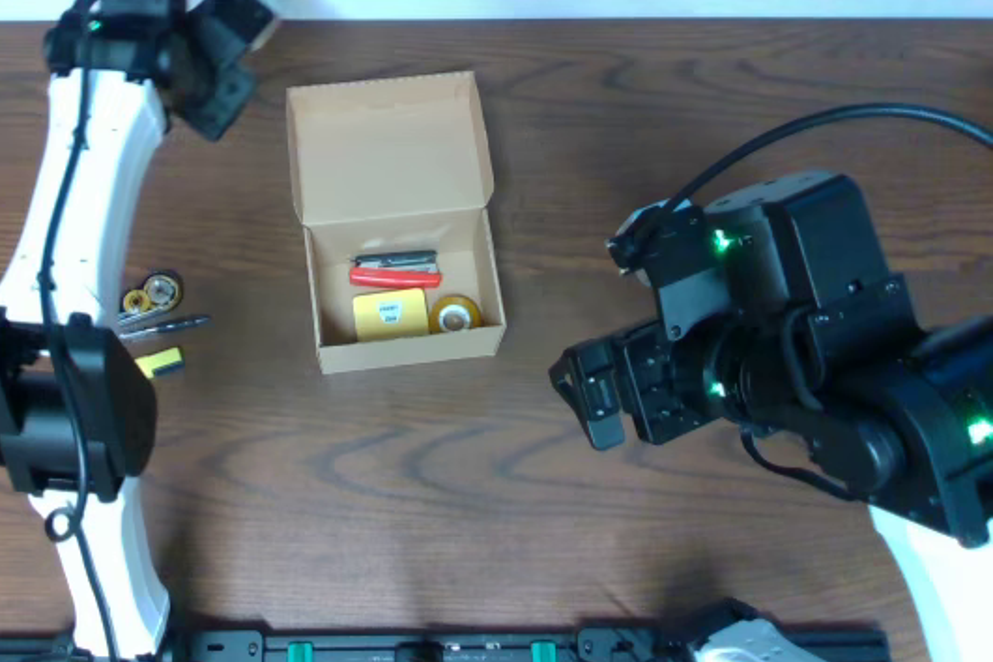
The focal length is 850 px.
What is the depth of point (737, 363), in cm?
45.1
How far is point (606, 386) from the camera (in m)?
0.50
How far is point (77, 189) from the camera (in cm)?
51.6
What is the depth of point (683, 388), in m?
0.48
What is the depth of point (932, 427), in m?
0.32
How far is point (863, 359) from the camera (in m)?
0.38
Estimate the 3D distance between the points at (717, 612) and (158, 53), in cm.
61.1
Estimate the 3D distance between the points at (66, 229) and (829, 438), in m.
0.42
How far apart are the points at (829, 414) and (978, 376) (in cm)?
5.4
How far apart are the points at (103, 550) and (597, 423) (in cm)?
34.4
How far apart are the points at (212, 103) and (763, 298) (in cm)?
51.3
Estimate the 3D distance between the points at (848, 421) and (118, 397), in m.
0.38
